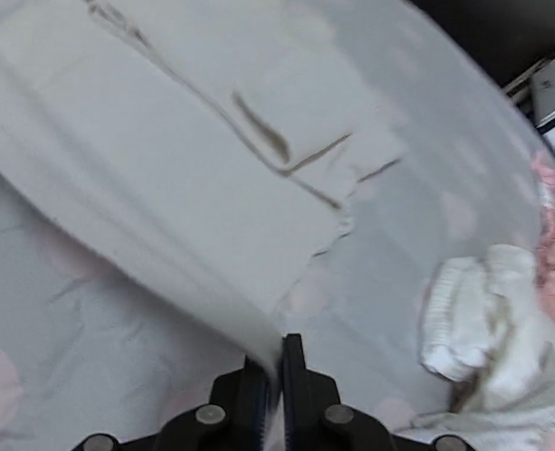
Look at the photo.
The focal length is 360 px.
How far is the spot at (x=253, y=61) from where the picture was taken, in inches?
~17.3 inches
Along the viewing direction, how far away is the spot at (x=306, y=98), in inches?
~17.7 inches
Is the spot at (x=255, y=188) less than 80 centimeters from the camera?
Yes
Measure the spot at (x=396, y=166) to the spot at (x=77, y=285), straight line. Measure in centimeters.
~40.9 centimeters
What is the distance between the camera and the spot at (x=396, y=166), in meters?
~0.474 meters
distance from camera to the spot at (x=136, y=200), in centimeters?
~31.3 centimeters
